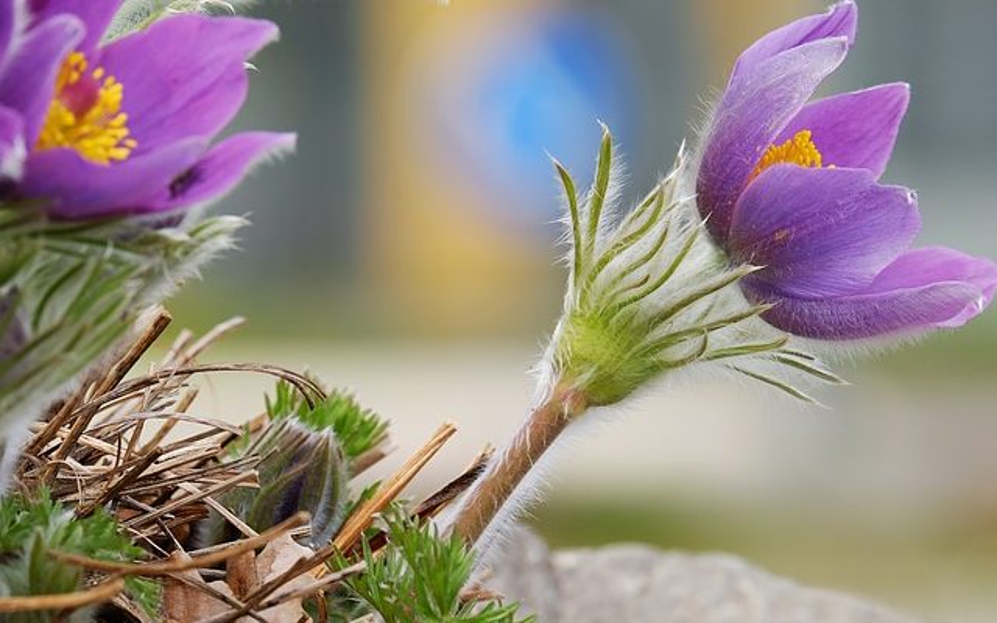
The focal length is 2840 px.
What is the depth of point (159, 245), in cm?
31.4
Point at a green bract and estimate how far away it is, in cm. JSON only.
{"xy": [655, 295], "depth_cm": 37.6}
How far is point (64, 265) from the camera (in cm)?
31.4
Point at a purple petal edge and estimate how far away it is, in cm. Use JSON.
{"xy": [756, 123], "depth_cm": 37.0}
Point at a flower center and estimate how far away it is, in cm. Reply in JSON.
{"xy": [88, 114], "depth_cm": 31.6}
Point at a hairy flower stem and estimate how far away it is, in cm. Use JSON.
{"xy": [516, 463], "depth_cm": 37.9}
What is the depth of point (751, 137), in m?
0.37
